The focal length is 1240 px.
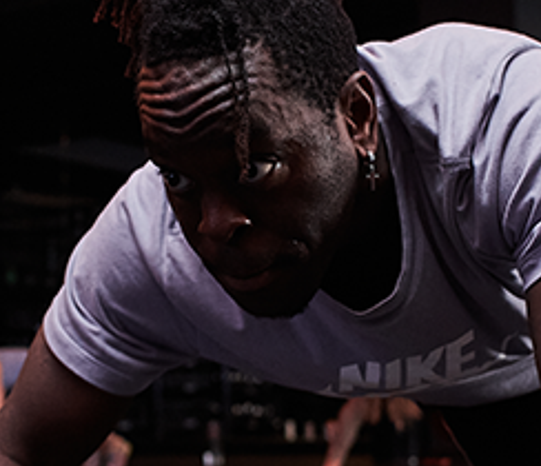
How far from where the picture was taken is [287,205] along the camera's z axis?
0.83m

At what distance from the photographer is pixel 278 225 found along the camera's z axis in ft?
2.74

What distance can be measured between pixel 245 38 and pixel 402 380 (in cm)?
39

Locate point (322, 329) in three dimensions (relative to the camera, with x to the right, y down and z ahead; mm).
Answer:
(41, 77, 995)

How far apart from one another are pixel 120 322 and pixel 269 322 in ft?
0.44

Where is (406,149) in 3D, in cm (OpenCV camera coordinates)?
(10, -6, 93)

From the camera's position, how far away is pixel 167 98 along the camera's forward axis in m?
0.82

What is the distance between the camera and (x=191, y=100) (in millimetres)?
813

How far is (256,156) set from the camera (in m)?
0.81

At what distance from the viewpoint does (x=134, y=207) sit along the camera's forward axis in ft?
3.34

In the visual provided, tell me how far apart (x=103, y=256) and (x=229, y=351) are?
14cm

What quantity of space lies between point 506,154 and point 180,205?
22 cm

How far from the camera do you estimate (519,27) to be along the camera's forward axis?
477 cm

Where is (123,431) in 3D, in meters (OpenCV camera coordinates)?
(-0.84, 1.13, 6.97)

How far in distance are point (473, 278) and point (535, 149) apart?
0.55 feet

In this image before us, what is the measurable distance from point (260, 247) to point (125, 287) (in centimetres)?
21

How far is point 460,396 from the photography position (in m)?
1.22

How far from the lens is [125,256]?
1014 mm
